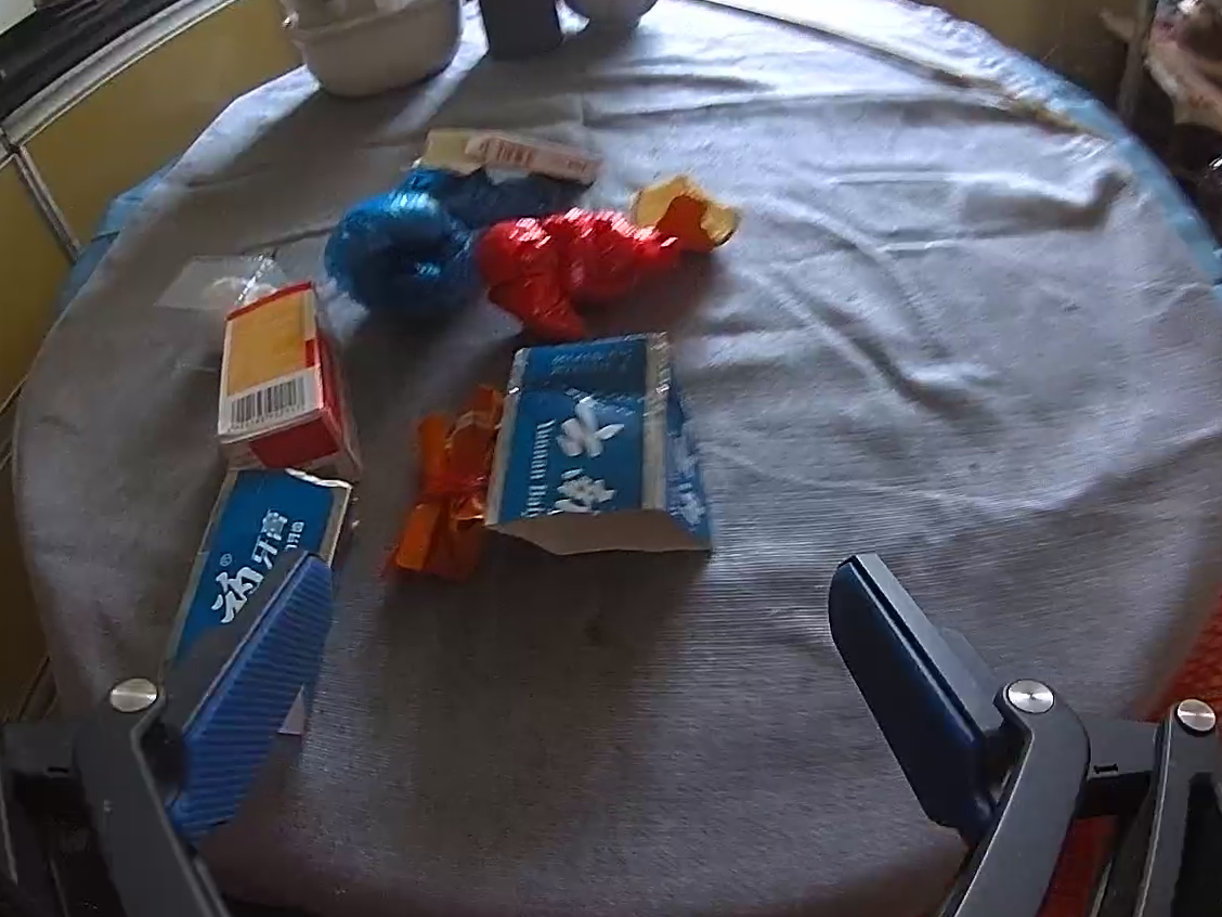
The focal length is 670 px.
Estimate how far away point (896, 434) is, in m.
0.246
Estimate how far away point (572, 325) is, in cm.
29.1
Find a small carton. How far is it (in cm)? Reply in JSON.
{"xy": [596, 466], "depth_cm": 20.9}
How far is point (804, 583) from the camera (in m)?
0.211
